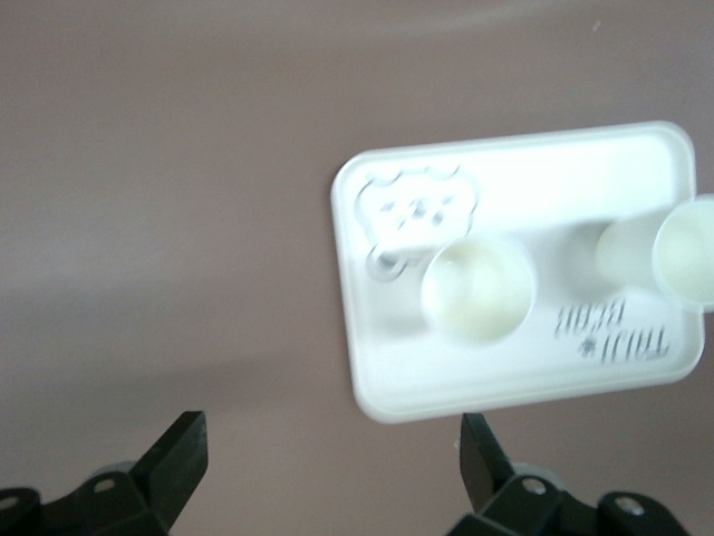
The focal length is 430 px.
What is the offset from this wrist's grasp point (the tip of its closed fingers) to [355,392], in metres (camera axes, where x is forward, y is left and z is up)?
(0.204, -0.006, -0.040)

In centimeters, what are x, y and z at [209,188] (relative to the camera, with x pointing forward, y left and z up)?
(35.2, 12.4, 6.9)

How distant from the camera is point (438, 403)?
14.64 inches

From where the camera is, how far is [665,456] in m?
0.391

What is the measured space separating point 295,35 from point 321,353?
263 mm

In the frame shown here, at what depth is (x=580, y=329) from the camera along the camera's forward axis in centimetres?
37.9

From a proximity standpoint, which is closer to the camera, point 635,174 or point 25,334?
point 25,334

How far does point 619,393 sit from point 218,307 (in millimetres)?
360

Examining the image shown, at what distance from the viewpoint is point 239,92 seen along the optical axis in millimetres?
349

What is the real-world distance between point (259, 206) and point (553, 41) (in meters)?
0.285

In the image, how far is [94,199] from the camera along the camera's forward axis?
34.6 cm

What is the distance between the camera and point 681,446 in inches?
15.40

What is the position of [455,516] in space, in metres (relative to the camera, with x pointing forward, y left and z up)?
(0.381, -0.084, -0.216)

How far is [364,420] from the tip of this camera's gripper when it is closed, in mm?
217

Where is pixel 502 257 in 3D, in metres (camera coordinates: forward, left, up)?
(0.363, -0.119, 0.013)

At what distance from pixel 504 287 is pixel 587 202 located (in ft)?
0.340

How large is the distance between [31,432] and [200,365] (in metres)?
0.148

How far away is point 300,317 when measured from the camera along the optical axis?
0.363m

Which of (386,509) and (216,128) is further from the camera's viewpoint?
(386,509)

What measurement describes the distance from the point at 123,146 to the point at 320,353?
0.232 metres

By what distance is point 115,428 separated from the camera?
35.7 cm

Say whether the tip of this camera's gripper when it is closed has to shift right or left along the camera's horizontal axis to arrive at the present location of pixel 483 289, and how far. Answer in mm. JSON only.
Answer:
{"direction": "right", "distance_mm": 116}

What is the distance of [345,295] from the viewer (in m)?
0.360

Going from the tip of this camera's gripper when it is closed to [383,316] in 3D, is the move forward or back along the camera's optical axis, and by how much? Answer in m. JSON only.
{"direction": "forward", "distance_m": 0.201}
